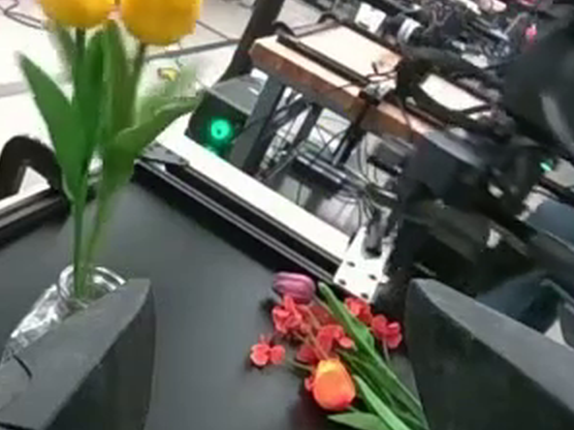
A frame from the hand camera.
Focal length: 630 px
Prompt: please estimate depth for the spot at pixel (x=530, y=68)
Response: Approx. 411 mm

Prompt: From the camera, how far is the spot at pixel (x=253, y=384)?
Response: Approx. 571 mm

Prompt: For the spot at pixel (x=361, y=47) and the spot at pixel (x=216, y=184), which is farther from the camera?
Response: The spot at pixel (x=361, y=47)

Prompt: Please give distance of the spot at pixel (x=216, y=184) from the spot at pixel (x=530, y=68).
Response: Approx. 481 mm

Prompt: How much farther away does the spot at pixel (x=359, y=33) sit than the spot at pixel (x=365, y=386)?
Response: Approx. 1771 mm

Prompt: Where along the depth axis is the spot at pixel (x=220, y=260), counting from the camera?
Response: Approx. 714 mm

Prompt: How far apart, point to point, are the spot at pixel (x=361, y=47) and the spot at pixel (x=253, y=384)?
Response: Approx. 1763 mm

